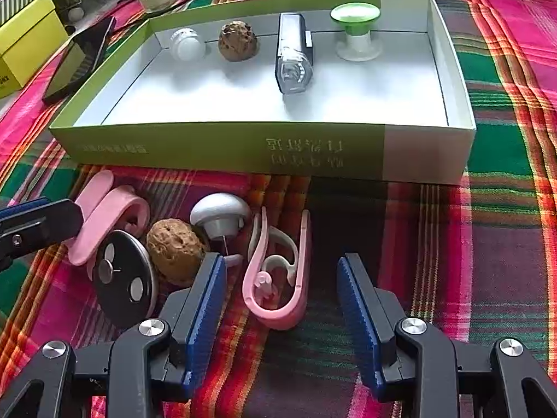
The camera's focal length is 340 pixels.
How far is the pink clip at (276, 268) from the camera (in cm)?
12.3
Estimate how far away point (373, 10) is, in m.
0.196
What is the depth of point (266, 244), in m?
0.129
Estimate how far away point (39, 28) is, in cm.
38.9
